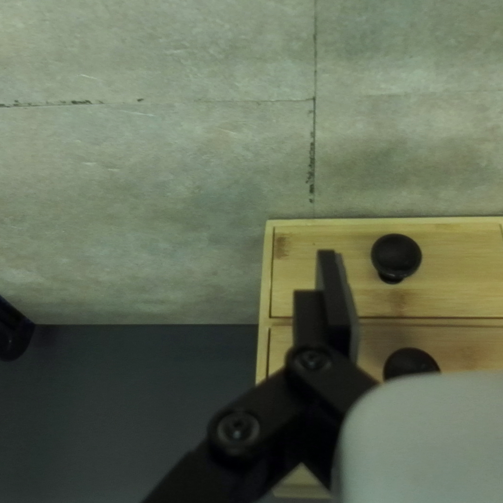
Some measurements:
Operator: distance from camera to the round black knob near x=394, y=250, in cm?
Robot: 30.2 centimeters
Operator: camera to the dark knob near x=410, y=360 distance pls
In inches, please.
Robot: 10.5 inches
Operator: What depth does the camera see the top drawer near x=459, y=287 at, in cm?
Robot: 31.2 centimeters
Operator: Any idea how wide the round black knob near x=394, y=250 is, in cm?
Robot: 3.1 centimeters
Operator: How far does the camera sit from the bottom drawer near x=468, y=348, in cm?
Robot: 29.1 centimeters
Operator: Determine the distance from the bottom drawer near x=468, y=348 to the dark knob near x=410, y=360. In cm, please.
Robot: 4.7 centimeters
